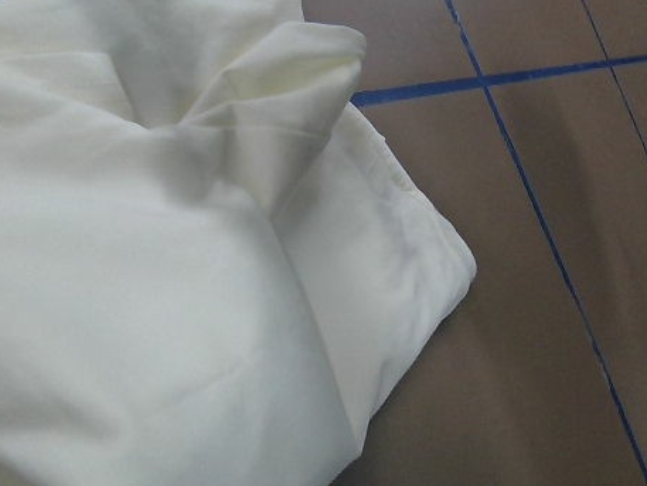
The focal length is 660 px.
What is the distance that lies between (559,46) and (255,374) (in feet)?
2.187

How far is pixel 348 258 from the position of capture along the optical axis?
1.162 feet

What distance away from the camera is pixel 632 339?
638 millimetres

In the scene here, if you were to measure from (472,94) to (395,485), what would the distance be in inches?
13.72

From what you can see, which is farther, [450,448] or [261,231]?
[450,448]

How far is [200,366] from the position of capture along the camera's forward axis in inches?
8.59

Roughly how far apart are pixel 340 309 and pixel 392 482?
100 mm

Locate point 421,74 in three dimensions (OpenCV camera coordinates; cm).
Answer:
(7.6, -13.0, 51.5)

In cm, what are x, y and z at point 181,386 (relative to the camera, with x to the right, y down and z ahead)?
(-4.4, 4.5, 20.8)

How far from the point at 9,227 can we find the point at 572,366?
454 millimetres

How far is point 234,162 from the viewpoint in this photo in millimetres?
298

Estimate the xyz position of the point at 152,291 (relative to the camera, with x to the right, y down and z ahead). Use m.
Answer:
(-0.058, 0.017, 0.229)

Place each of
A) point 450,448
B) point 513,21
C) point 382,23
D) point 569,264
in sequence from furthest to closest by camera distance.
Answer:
point 513,21 > point 569,264 > point 382,23 > point 450,448

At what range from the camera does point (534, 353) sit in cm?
49.5

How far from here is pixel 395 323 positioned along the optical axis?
0.348 meters

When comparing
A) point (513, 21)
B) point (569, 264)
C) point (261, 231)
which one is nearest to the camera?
point (261, 231)

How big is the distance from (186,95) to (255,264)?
103mm

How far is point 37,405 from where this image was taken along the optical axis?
0.179m

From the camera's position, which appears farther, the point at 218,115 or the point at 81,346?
the point at 218,115

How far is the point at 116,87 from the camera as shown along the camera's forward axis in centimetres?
28.4

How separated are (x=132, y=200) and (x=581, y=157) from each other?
0.569 m

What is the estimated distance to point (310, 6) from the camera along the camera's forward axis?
444 millimetres

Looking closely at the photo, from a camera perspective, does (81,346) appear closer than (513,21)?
Yes
